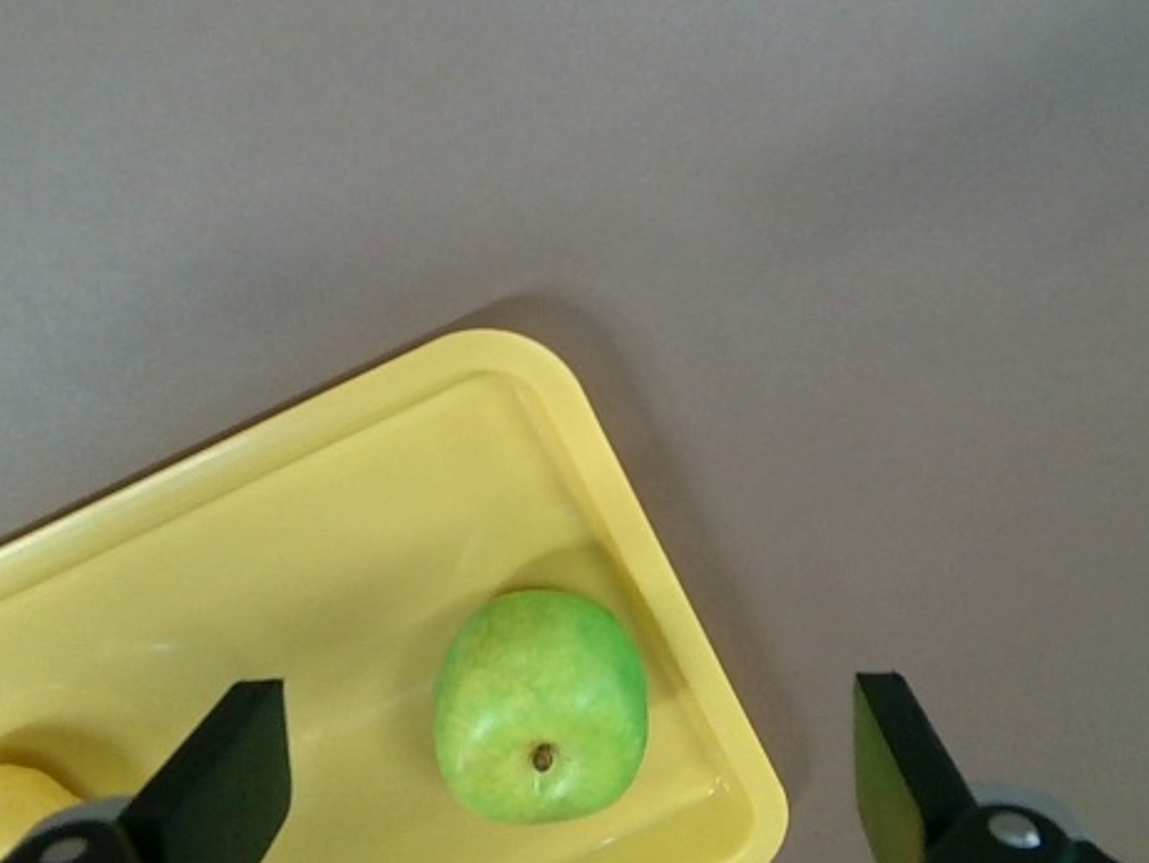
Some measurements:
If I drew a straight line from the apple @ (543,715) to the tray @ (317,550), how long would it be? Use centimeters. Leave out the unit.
11.3
